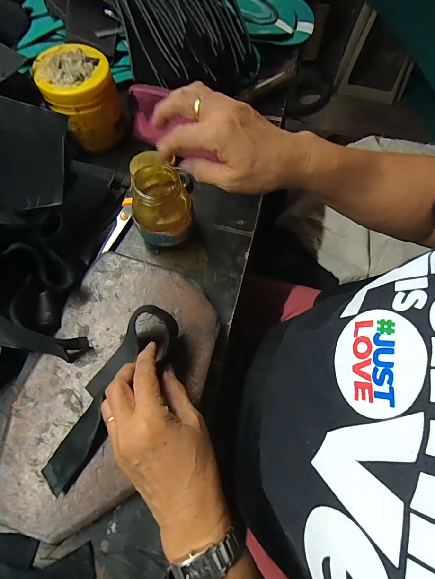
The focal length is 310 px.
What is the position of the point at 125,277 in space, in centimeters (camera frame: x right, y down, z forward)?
(-10.7, -1.4, 35.4)

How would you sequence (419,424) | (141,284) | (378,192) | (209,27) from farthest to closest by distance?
(209,27), (141,284), (378,192), (419,424)

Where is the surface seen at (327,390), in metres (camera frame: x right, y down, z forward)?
(0.083, 0.076, 0.228)

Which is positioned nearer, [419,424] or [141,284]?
[419,424]

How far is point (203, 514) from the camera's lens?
221 millimetres

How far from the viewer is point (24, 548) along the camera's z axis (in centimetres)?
26.8

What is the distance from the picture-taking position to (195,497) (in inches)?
8.81

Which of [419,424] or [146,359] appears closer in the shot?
[419,424]

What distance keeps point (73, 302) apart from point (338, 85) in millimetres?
1805

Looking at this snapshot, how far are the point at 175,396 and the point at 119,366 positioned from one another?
7.7cm

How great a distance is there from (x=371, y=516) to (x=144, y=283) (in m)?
0.283

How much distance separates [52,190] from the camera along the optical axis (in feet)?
1.075

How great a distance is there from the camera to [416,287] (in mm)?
198

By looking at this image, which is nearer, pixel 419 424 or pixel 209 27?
pixel 419 424

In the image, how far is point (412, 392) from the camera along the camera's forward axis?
0.176 meters

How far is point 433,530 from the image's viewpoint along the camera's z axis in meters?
0.133

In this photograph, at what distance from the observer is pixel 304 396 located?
0.811ft

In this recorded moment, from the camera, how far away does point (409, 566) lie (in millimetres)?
136

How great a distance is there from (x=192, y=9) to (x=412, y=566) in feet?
1.899

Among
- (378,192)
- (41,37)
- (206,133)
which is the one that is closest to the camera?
(206,133)

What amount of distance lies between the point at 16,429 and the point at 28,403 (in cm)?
2.4

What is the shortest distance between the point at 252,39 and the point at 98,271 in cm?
49.3

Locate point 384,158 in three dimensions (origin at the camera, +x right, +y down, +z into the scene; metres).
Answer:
(0.170, -0.134, 0.312)
